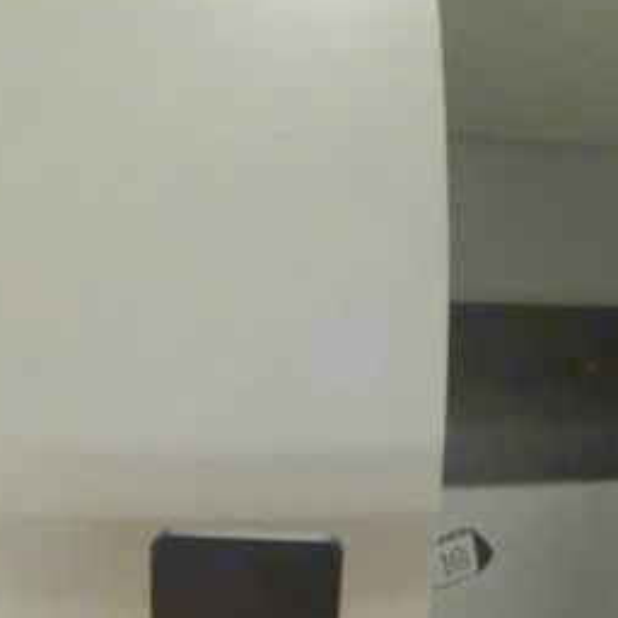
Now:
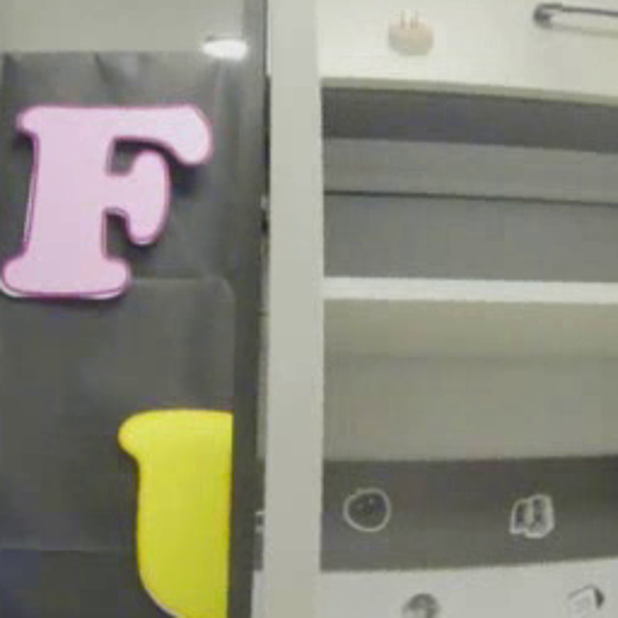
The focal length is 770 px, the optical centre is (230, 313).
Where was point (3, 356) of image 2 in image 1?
out of view
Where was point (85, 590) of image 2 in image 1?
out of view
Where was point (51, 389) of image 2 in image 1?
out of view
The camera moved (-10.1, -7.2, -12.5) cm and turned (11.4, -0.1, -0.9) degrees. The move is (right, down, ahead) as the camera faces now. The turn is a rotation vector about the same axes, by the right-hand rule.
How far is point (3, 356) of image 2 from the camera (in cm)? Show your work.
Match in image 1: out of view, so can't triangulate
Depth by eye ≈ 78.2 cm
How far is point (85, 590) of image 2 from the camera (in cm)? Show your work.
Match in image 1: out of view, so can't triangulate
Depth by eye ≈ 71.8 cm
